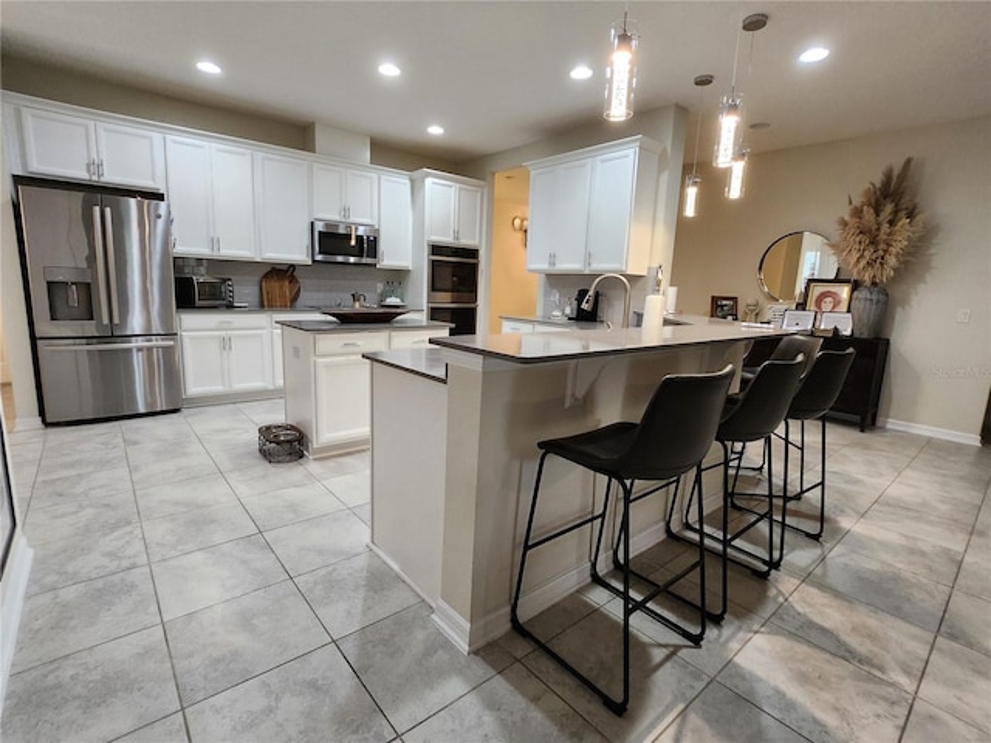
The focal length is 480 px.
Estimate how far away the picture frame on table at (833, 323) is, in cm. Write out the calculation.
Edges: (817, 323), (852, 323)
Physical span ≈ 31.7 cm
Span in the image = 852 - 817 = 35 px
Depth = focal length · physical span / span in the image = 480 · 31.7 / 35 = 434.7 cm
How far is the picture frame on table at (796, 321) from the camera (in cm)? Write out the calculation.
Edges: (782, 320), (814, 322)
Physical span ≈ 24.1 cm
Span in the image = √((814 - 782)² + (322 - 320)²) = 32 px
Depth = focal length · physical span / span in the image = 480 · 24.1 / 32 = 361.5 cm
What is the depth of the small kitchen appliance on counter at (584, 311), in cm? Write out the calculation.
Edges: (586, 288), (586, 321)
Physical span ≈ 35.5 cm
Span in the image = 321 - 288 = 33 px
Depth = focal length · physical span / span in the image = 480 · 35.5 / 33 = 516.4 cm
